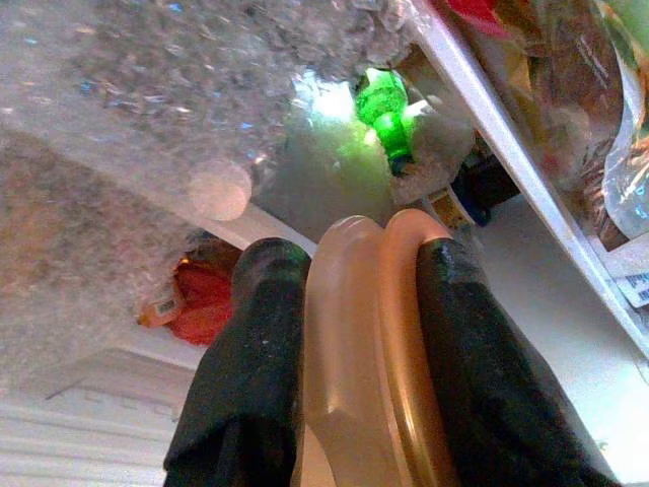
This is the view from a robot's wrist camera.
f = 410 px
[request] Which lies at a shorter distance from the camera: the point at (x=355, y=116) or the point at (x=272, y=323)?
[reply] Going with the point at (x=272, y=323).
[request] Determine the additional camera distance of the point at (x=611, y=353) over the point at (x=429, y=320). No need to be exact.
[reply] 0.35 m.
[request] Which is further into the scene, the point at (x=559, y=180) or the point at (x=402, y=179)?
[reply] The point at (x=402, y=179) is farther.
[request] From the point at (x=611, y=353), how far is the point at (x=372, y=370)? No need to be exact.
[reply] roughly 0.46 m
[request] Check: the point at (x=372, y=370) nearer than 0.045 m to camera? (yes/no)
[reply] no
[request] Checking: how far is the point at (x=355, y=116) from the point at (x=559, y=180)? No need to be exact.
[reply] About 0.36 m.
